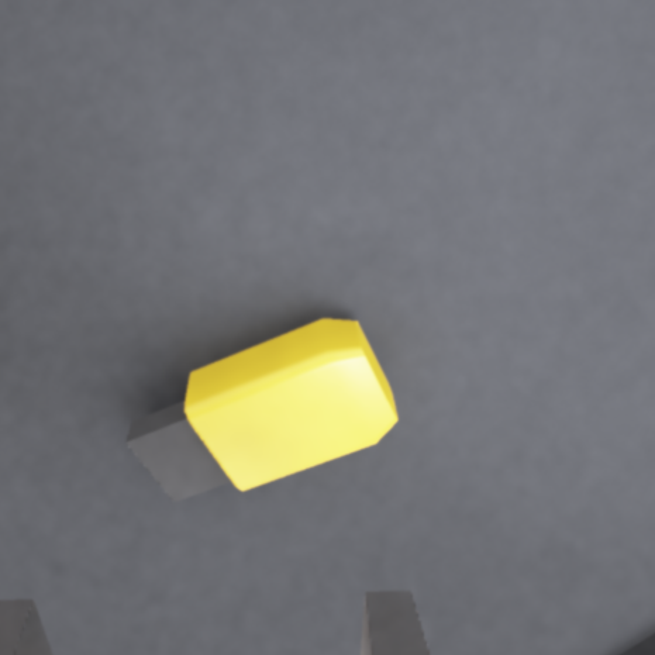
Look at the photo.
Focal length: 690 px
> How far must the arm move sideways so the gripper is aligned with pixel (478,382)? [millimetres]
right 55mm
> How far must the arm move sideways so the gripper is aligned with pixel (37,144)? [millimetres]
left 29mm
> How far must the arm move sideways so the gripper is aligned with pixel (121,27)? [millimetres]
left 12mm
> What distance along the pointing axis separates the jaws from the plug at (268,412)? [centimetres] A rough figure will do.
4cm
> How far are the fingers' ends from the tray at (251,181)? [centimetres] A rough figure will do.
8cm
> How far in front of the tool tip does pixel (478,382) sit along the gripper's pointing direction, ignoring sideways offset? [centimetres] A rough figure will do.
5cm
